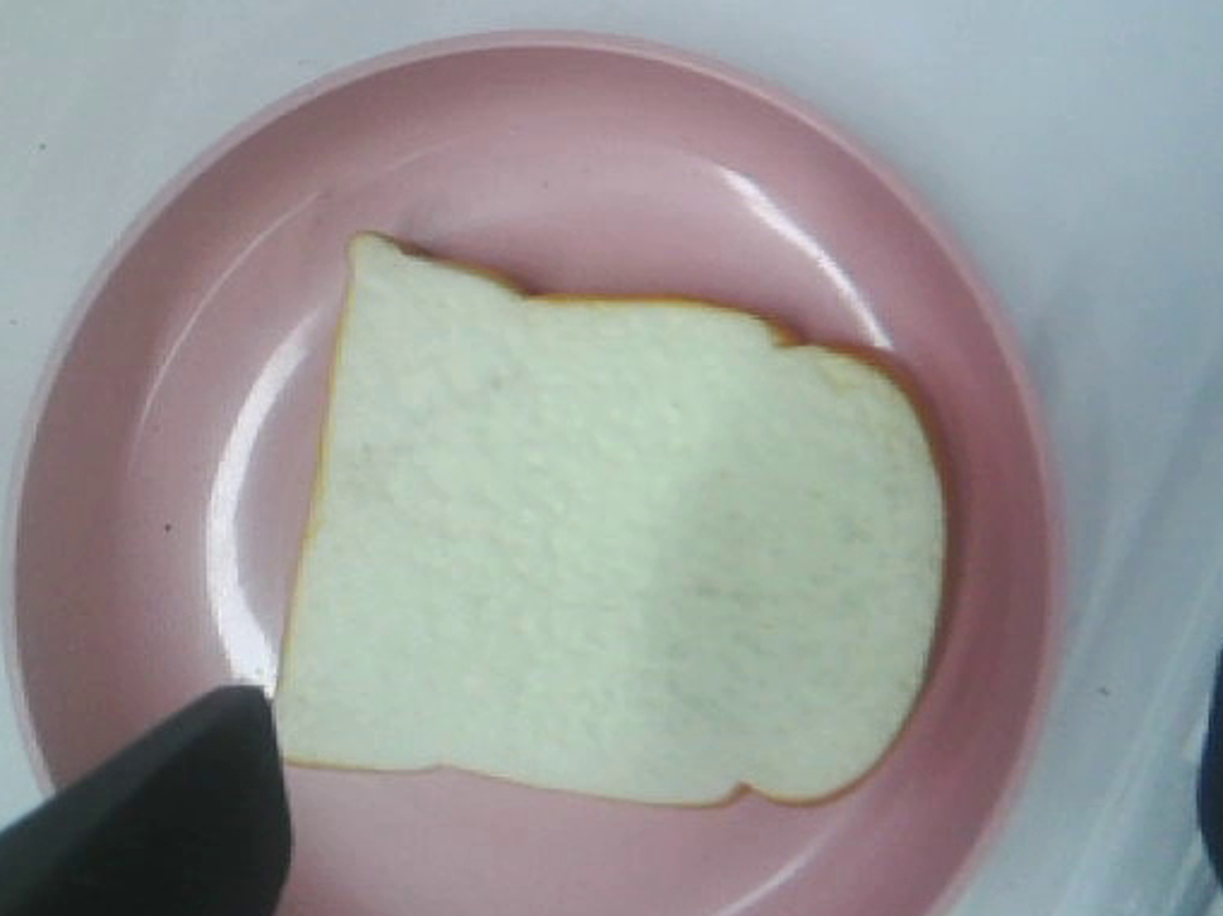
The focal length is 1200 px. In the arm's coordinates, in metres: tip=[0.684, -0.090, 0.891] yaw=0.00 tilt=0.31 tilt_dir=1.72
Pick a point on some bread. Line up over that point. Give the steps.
Bread: at (628, 539)
Going straight down, the gripper lands at: (734, 557)
Offset right in the picture ~ -0.021 m
Offset up in the picture ~ 0.004 m
Picture right, in the arm's axes = (cos(yaw), sin(yaw)) = (cos(0.00), sin(0.00)) = (1.000, 0.000)
Picture up, in the arm's axes = (-sin(yaw), cos(yaw)) = (0.000, 1.000)
Move = offset right * picture right + offset up * picture up = -0.021 * (1.000, 0.000) + 0.004 * (0.000, 1.000) = (-0.021, 0.004) m
Goal = tip + move = (0.684, -0.090) + (-0.021, 0.004) = (0.663, -0.086) m
Length of the move = sqrt((-0.021)**2 + 0.004**2) = 0.021 m
Lined up already (within 0.02 m)? 0.021 >= 0.02, so no
